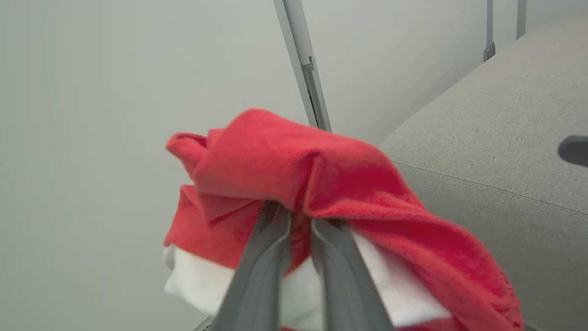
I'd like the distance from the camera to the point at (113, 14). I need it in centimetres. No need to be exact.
About 46 centimetres

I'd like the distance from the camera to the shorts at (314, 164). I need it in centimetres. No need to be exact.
About 8 centimetres

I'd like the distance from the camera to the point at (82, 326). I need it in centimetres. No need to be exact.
About 52 centimetres

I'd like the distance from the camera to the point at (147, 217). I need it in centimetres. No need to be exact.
About 56 centimetres

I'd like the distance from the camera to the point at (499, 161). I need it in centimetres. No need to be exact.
About 41 centimetres

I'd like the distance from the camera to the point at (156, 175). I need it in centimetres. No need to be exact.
About 55 centimetres

